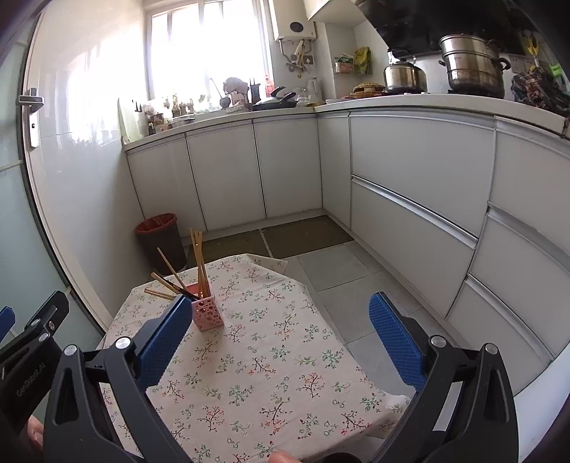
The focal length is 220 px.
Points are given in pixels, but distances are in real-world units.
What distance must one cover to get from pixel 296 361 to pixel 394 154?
750 millimetres

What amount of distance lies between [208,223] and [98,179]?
77.6 centimetres

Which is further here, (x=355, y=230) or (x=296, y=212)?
(x=296, y=212)

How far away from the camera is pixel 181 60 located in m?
1.323

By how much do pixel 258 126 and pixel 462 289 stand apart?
1280 mm

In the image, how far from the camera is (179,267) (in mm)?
1201

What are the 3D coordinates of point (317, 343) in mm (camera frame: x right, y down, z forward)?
(80, 237, 436)

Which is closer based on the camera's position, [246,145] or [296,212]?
[246,145]

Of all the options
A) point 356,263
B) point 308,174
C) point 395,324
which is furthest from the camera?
point 308,174

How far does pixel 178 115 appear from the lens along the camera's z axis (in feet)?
4.875

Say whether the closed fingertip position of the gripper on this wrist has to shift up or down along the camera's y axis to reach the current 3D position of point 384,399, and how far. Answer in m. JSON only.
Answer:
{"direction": "down", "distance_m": 0.270}

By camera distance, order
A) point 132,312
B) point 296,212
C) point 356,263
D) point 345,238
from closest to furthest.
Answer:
point 132,312
point 356,263
point 345,238
point 296,212

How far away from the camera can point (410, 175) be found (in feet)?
2.142

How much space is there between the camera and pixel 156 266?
3.769 ft

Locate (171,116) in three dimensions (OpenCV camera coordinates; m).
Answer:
(-0.916, -0.987, 1.466)

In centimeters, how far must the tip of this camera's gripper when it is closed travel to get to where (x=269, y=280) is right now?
52.7

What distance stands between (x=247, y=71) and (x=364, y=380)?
7.018ft

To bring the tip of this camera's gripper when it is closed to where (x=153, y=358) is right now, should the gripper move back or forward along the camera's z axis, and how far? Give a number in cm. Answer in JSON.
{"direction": "back", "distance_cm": 6.1}

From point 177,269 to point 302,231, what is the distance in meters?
0.828

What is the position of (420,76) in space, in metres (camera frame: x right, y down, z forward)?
(0.660, -0.755, 0.670)

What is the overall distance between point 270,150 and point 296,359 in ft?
3.846

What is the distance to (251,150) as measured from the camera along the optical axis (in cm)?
124.5

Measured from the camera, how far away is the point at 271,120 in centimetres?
119.3

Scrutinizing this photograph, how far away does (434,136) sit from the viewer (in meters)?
0.492

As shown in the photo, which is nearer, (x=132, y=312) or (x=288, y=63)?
(x=132, y=312)

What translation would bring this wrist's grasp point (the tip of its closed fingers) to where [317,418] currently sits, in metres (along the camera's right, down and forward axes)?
(0.063, 0.286, 0.155)

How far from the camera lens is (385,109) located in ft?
2.174
